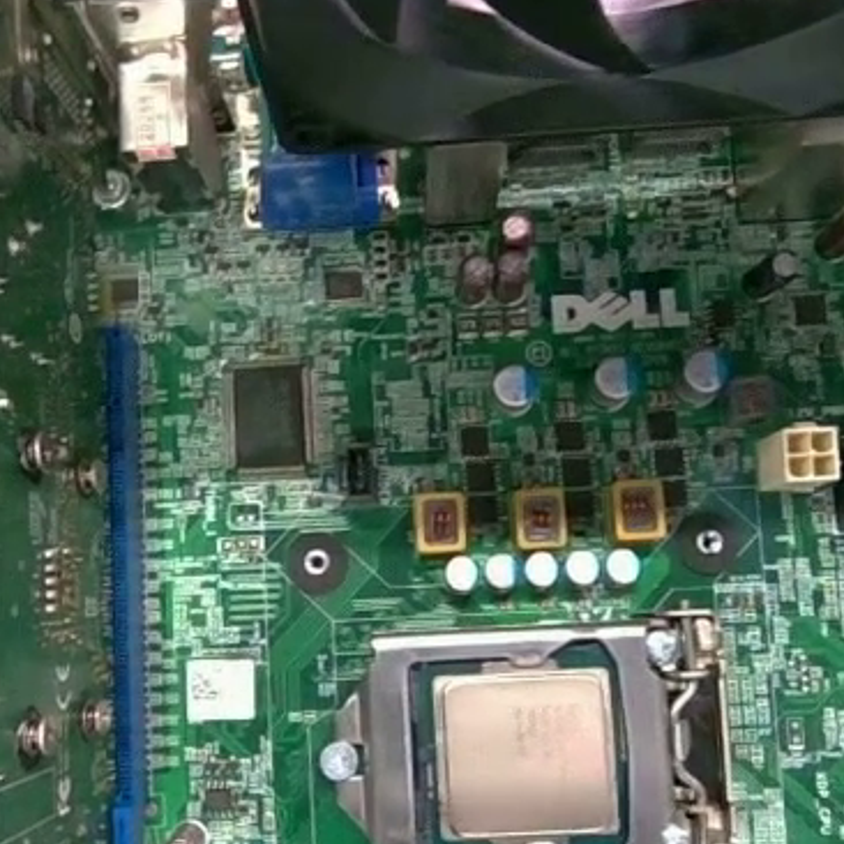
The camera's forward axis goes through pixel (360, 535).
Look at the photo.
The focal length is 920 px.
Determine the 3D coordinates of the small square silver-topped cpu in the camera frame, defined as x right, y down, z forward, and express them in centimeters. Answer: [3.0, 4.0, 16.7]
